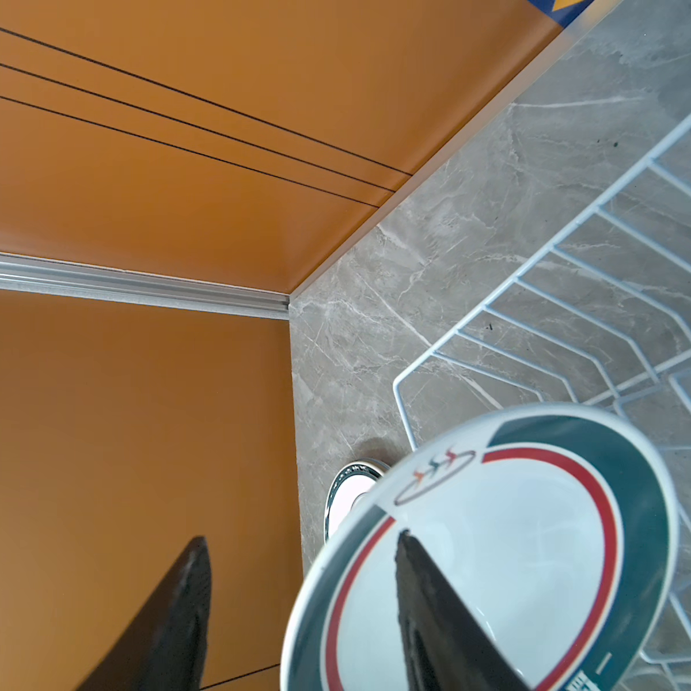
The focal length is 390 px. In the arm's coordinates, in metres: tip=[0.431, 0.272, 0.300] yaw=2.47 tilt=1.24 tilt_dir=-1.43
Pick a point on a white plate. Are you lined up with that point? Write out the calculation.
White plate: at (535, 500)
Spot straight below the gripper: (635, 506)
Offset right in the image ≈ -0.018 m
Offset up in the image ≈ 0.002 m
Image right, in the arm's axes = (cos(yaw), sin(yaw)) = (cos(2.47), sin(2.47)) = (-0.783, 0.622)
Image up, in the arm's axes = (-sin(yaw), cos(yaw)) = (-0.622, -0.783)
Move = offset right × image right + offset up × image up = -0.018 × (-0.783, 0.622) + 0.002 × (-0.622, -0.783) = (0.013, -0.013) m
Target = tip + move = (0.431, 0.272) + (0.013, -0.013) = (0.444, 0.259) m
Distance to move = √(0.013² + (-0.013)²) = 0.018 m
Lined up (within 0.02 m)? 0.018 < 0.02, so yes
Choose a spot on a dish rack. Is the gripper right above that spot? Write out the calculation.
Dish rack: at (689, 279)
Spot straight below the gripper: (635, 506)
Offset right in the image ≈ -0.007 m (measured parallel to the ground, though from here the point appears right of the landing spot)
Offset up in the image ≈ 0.117 m
Image right, in the arm's axes = (cos(yaw), sin(yaw)) = (cos(2.47), sin(2.47)) = (-0.783, 0.622)
Image up, in the arm's axes = (-sin(yaw), cos(yaw)) = (-0.622, -0.783)
Move = offset right × image right + offset up × image up = -0.007 × (-0.783, 0.622) + 0.117 × (-0.622, -0.783) = (-0.067, -0.096) m
Target = tip + move = (0.431, 0.272) + (-0.067, -0.096) = (0.364, 0.176) m
Distance to move = √((-0.067)² + (-0.096)²) = 0.117 m
Lined up (within 0.02 m)? 0.117 ≥ 0.02, so no
